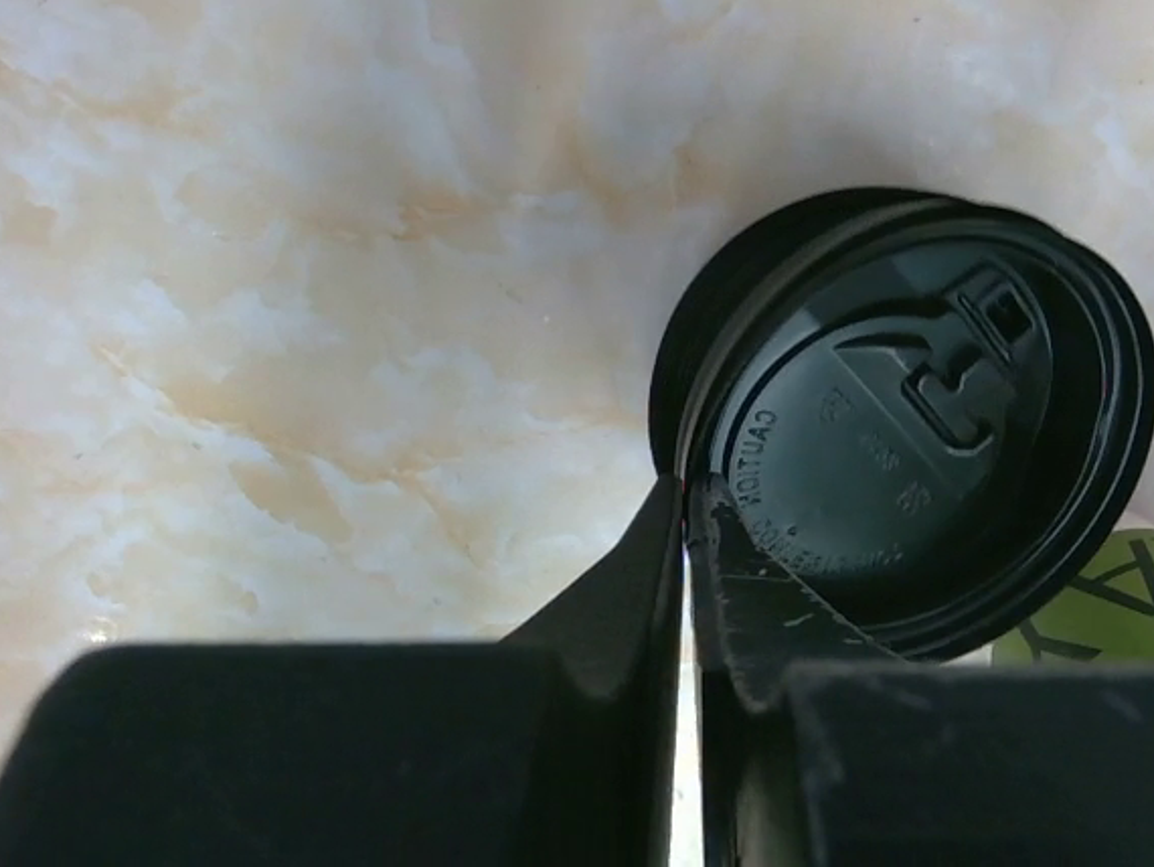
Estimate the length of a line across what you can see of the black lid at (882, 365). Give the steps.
Physical span ≈ 9.6 cm
Endpoints: (729, 245), (1102, 538)
Apparent span = sqrt((1102 - 729)^2 + (538 - 245)^2) = 474 px
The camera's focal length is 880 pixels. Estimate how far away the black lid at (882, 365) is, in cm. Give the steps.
Distance = focal length * physical span / apparent span = 880 * 9.6 / 474 = 17.8 cm
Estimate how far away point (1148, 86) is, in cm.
19.2
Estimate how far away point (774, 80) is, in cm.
17.9
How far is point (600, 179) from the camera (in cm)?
18.1
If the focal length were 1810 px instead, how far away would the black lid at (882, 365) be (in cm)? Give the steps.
Distance = focal length * physical span / apparent span = 1810 * 9.6 / 474 = 36.7 cm
